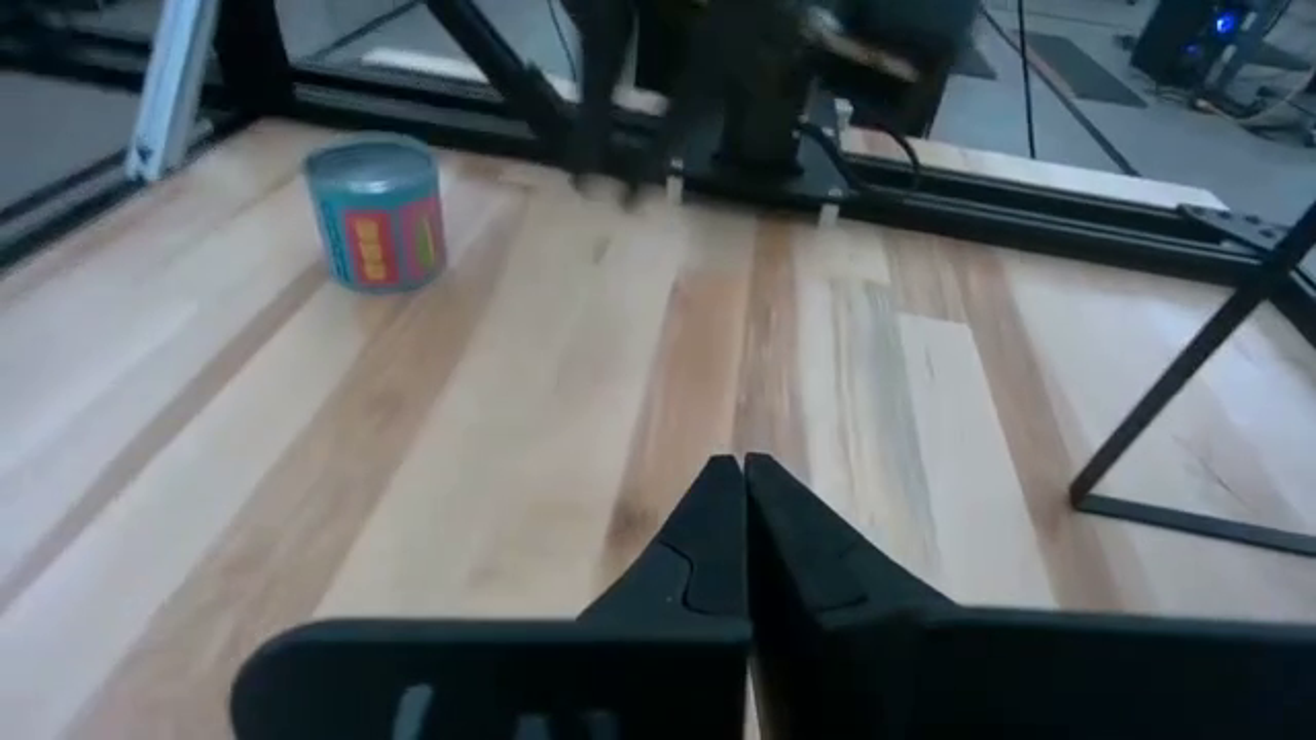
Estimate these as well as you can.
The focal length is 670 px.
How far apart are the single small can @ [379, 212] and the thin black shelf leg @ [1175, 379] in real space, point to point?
Somewhere around 35.0 centimeters.
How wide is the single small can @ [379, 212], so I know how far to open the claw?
About 5.9 centimeters.
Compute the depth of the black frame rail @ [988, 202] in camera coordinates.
It's roughly 49.6 centimeters from the lens.
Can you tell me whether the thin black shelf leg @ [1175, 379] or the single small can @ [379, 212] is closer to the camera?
It's the thin black shelf leg.
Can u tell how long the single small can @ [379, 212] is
Estimated 8.7 centimeters.
